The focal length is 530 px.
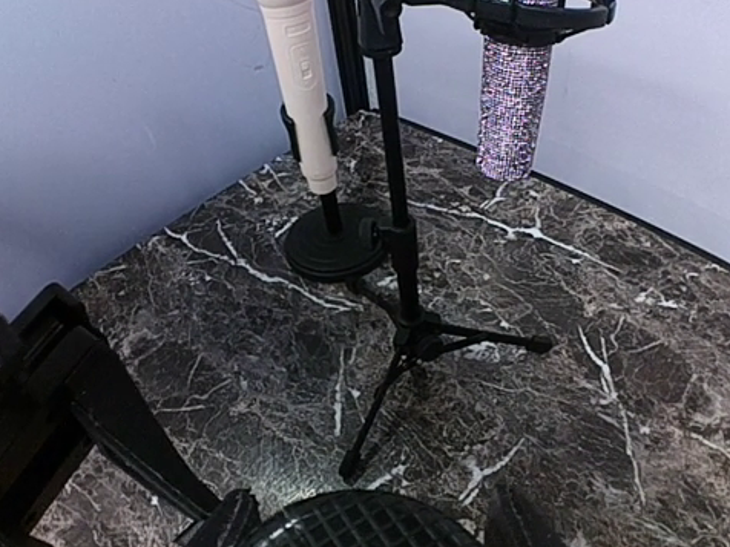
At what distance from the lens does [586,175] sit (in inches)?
22.66

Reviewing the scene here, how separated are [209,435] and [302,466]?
86 mm

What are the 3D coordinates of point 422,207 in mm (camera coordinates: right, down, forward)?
(65, -74, 586)

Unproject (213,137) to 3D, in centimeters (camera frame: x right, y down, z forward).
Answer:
(-20.5, -18.3, 67.6)

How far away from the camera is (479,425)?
1.286 ft

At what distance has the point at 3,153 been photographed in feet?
1.571

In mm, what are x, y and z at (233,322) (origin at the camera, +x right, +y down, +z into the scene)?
(-127, 48, 499)

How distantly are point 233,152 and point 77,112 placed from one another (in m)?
0.239

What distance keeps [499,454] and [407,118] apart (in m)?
0.540

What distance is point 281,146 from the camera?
767 mm

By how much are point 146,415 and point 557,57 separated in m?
0.538

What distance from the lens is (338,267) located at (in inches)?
20.20

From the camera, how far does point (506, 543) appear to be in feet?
0.260

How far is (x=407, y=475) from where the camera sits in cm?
37.0

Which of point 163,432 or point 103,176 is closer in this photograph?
point 163,432

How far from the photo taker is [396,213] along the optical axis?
1.051 feet

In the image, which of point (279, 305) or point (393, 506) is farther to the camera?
point (279, 305)

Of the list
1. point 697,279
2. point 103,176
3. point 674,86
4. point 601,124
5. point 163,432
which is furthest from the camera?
point 103,176

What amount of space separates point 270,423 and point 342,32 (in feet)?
1.887

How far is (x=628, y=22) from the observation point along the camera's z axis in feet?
1.399

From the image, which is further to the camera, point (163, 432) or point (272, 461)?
point (272, 461)

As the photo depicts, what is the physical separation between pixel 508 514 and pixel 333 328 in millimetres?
400

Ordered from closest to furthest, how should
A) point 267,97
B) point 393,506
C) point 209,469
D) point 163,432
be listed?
point 393,506 < point 163,432 < point 209,469 < point 267,97
